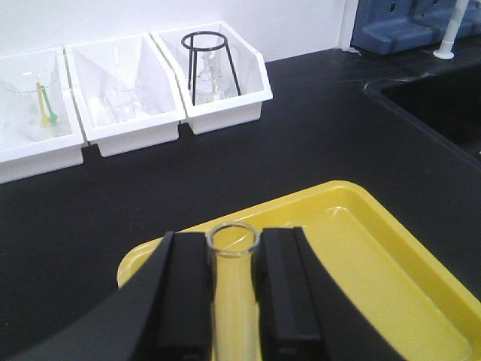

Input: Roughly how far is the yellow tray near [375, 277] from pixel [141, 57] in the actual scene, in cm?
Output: 56.8
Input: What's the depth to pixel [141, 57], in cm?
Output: 72.6
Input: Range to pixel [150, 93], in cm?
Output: 70.0
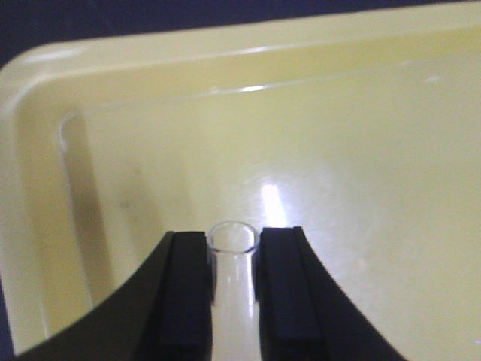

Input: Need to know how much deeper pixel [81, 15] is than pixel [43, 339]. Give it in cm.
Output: 4.4
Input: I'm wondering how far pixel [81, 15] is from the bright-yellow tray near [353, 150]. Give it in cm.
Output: 17.0
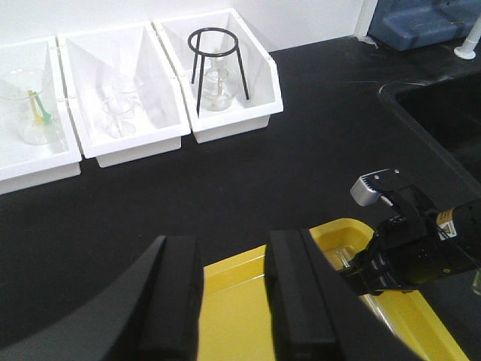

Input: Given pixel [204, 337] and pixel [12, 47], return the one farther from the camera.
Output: pixel [12, 47]
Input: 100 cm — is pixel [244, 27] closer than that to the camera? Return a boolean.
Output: True
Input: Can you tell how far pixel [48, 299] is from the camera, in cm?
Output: 45.1
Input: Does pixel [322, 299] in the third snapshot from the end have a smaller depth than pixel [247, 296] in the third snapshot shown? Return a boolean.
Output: True
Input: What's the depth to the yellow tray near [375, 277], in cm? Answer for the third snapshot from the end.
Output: 43.5
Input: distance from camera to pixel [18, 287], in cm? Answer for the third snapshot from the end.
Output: 43.4
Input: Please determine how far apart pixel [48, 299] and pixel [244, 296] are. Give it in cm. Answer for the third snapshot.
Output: 23.8
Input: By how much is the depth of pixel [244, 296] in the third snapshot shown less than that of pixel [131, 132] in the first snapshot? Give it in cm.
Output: 12.4
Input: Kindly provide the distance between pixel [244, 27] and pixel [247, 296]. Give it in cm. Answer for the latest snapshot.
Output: 45.3
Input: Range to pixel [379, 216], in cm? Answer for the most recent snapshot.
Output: 54.3
